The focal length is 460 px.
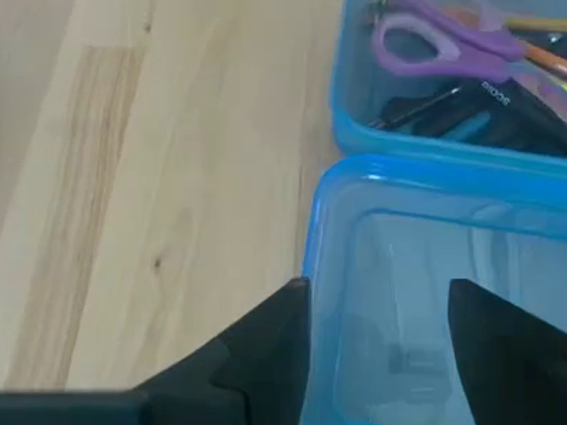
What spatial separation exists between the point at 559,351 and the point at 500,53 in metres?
0.220

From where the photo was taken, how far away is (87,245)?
23.3 cm

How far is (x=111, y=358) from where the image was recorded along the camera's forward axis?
0.689 ft

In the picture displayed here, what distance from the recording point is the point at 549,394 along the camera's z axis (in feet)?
0.199

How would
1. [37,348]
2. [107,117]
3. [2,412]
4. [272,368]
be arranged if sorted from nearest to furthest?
1. [2,412]
2. [272,368]
3. [37,348]
4. [107,117]

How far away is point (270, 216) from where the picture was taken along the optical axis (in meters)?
0.236

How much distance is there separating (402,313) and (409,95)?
0.124 metres

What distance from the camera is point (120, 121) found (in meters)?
0.263

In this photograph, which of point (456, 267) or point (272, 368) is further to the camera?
point (456, 267)

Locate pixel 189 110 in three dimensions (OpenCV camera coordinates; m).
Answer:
(-0.051, -0.056, 0.265)

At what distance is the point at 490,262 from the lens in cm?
21.9

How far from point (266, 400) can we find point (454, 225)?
0.188 metres

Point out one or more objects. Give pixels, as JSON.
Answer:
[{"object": "see-through blue supply box", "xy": [535, 228]}]

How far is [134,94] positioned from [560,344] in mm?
254

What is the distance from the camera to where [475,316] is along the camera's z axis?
85 millimetres

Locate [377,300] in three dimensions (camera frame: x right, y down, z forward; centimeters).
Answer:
(4.5, 4.2, 21.5)

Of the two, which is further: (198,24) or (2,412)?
(198,24)

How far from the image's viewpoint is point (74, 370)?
0.209 metres
